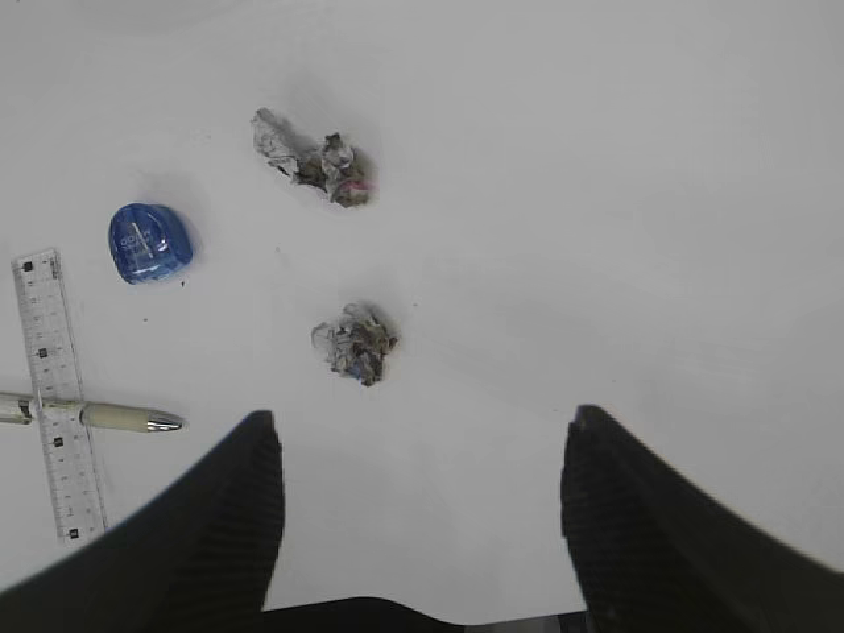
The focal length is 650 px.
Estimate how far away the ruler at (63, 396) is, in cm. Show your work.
True size ≈ 2.7 cm
Edge pixels: (35, 402), (82, 393)
Size in the image = √((82 - 35)² + (402 - 393)²) = 48 px
Distance = focal length × true size / size in the image = 650 × 2.7 / 48 = 36.6 cm
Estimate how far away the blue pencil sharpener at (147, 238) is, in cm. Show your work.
True size ≈ 4.1 cm
Edge pixels: (136, 203), (161, 279)
Size in the image = √((161 - 136)² + (279 - 203)²) = 80 px
Distance = focal length × true size / size in the image = 650 × 4.1 / 80 = 33.3 cm
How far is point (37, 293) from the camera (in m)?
0.368
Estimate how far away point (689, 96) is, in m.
0.312
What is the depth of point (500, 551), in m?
0.341
